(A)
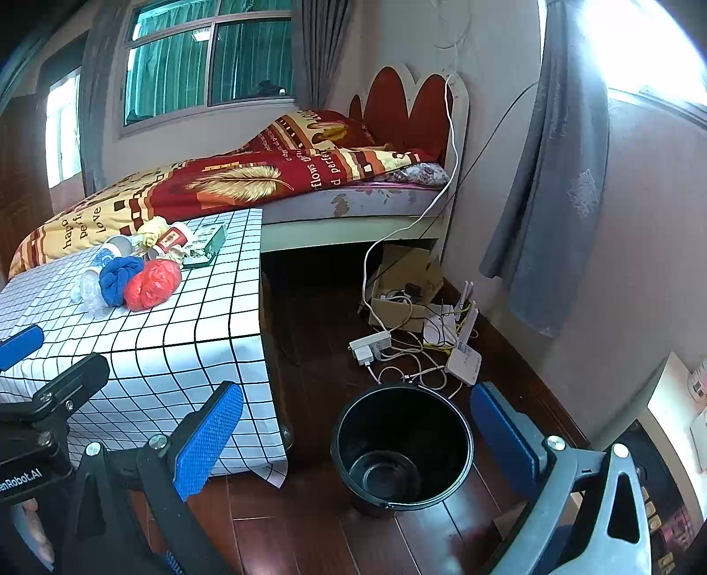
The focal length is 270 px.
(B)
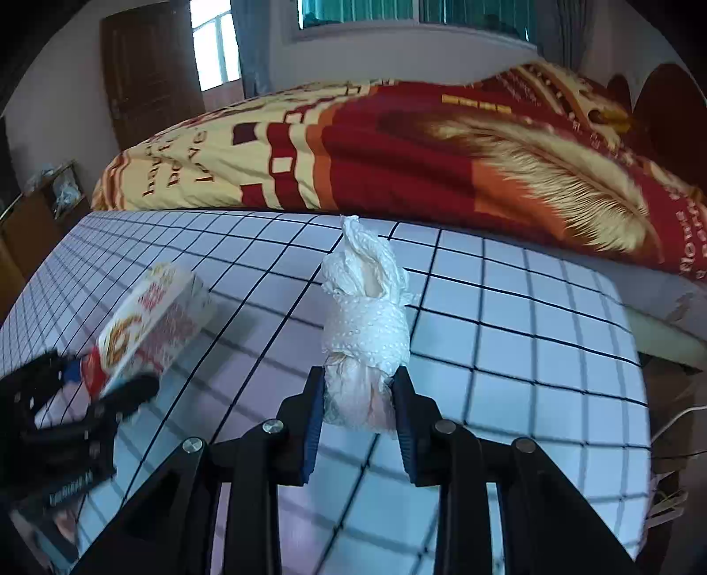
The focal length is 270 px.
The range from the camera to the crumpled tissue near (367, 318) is 112 mm.
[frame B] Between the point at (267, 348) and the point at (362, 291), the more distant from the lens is the point at (267, 348).
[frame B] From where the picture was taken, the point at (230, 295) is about 219 mm away.
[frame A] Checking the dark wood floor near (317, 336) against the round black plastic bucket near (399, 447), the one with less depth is the round black plastic bucket.
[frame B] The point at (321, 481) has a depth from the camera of 121 mm.
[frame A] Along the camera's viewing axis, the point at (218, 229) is 461 mm out.
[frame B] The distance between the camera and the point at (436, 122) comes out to 257 mm.
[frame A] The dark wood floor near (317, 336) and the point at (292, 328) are 104 mm apart.
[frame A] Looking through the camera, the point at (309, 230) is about 864 mm away.
